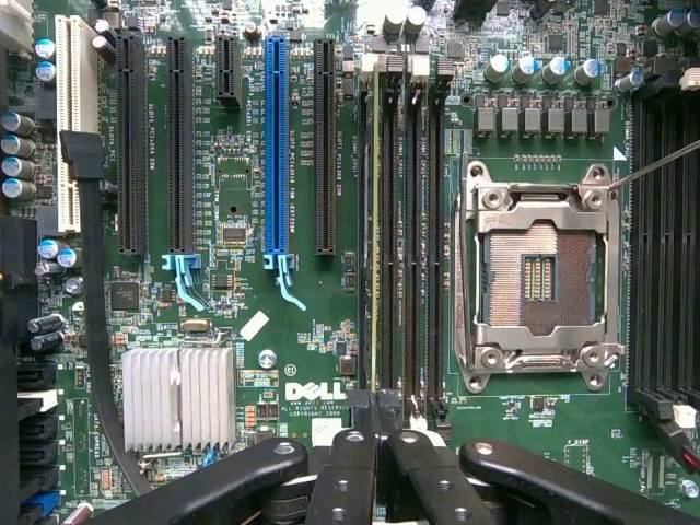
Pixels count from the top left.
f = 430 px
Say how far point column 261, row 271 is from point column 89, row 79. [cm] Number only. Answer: 10.7
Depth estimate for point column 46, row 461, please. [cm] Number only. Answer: 18.3
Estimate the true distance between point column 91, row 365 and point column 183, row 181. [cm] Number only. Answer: 8.9
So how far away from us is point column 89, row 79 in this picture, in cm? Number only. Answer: 17.7
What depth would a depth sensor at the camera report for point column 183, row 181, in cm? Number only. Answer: 18.5
